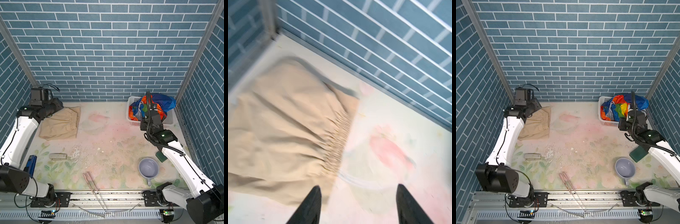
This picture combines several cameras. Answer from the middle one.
**Determine whether the beige shorts located at (282,129) is narrower than 580 mm. Format: JSON**
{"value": true}

